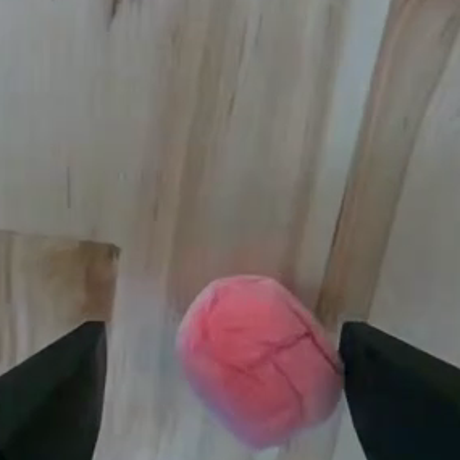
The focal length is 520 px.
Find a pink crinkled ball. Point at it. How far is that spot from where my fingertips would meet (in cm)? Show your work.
Where the fingertips would meet: at (234, 349), depth ≈ 11.0 cm
Pink crinkled ball: at (259, 360), depth ≈ 9.4 cm
Forward = object depth - fingertip depth = 9.4 - 11.0 = -1.6 cm
Right of the fingertips ≈ 0.3 cm
Down from the fingertips ≈ -0.1 cm
Distance = √(forward² + right² + down²) = √((-1.6)² + 0.3² + (-0.1)²) = 1.6 cm
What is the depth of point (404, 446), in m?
0.082
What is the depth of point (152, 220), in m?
0.108
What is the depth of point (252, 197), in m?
0.107
